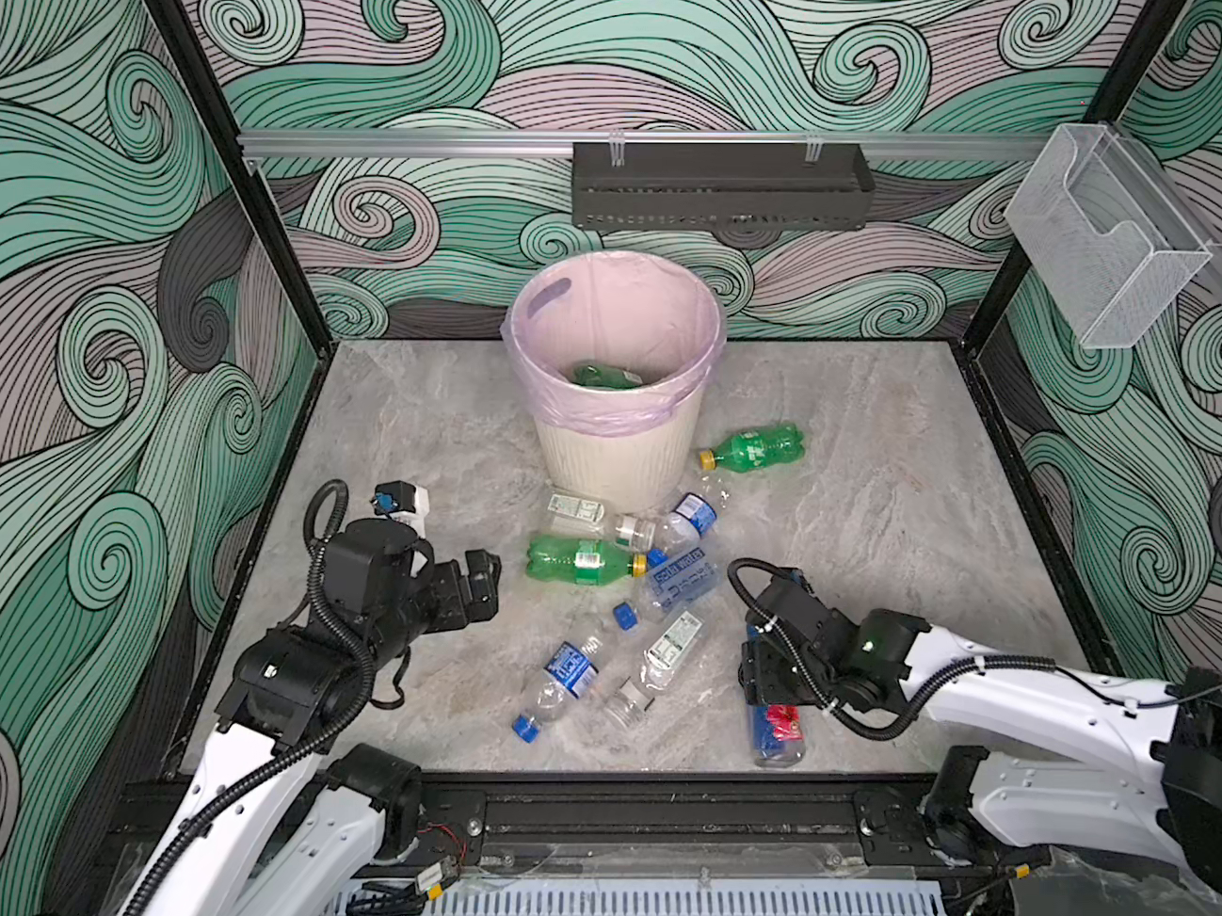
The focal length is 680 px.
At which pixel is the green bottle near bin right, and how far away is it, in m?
(779, 444), 1.033 m
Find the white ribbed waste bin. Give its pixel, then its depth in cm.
(636, 469), 91.5 cm
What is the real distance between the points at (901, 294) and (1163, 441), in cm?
46.0
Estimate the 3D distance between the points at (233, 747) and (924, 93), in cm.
104.9
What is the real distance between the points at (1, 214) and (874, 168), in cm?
103.9
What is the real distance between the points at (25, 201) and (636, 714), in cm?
82.1
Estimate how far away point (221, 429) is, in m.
0.971
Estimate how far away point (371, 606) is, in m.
0.536
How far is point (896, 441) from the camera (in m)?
1.107
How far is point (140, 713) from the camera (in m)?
0.806
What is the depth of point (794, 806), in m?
0.772
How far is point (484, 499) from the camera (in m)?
1.028
